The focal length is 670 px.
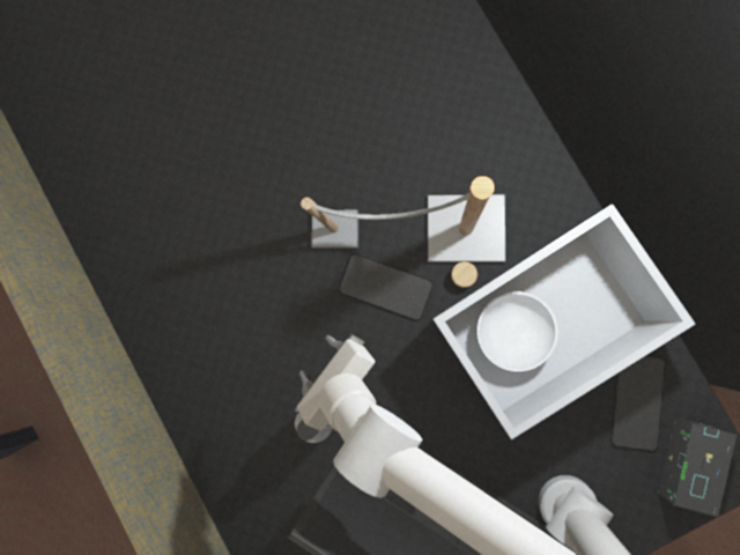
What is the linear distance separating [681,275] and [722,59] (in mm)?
687

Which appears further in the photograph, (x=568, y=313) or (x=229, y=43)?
(x=229, y=43)

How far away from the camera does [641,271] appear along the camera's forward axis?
0.96 m

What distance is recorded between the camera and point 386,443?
2.270 ft

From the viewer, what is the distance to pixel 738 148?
1.05 metres

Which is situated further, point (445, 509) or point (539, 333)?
point (539, 333)

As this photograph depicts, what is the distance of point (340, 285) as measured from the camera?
3.728 ft

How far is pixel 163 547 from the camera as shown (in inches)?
37.64

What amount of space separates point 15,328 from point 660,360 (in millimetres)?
1977

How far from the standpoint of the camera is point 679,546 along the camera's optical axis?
196.4 cm

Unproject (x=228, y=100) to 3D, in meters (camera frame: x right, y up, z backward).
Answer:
(-0.251, 0.315, -1.181)

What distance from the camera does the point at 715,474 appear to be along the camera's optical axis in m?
1.00

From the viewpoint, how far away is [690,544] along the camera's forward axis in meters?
1.96

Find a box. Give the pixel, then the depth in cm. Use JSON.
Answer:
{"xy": [696, 466], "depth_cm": 100.4}

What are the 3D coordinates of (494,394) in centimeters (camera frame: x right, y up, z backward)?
(20.7, -19.5, -110.7)

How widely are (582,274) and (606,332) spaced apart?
0.10 metres

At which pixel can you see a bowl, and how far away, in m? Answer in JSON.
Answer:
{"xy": [517, 331], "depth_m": 1.106}

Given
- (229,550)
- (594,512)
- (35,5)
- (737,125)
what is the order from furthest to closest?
(35,5) > (229,550) > (737,125) > (594,512)

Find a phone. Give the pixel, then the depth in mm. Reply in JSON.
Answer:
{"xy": [385, 287], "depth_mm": 1128}

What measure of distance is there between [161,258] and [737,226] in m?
1.02
